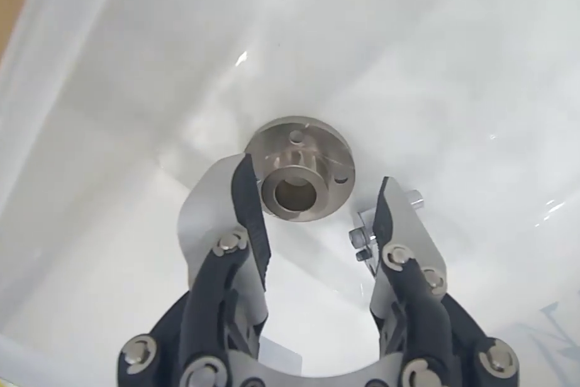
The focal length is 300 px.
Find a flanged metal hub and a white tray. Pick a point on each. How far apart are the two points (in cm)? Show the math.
Flanged metal hub: at (301, 164), depth: about 13.3 cm
White tray: at (468, 39), depth: about 11.7 cm
Offset across the image: about 8.2 cm
Depth offset = 13.3 - 11.7 = 1.6 cm
Straight-line distance = sqrt(offset across the image^2 + depth offset^2) = sqrt(8.2^2 + 1.6^2) = 8.4 cm
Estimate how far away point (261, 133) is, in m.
0.136
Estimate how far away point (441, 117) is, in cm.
13.4
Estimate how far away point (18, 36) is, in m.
0.117
